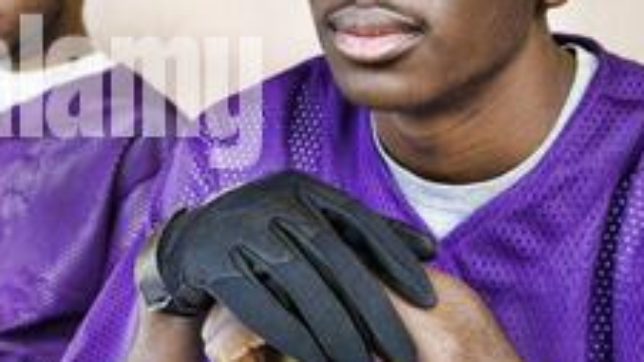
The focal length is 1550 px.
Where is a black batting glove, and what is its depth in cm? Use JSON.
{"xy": [294, 272], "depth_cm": 100.8}
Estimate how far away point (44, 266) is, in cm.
162.5
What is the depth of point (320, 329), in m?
1.008
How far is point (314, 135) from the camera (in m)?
1.271
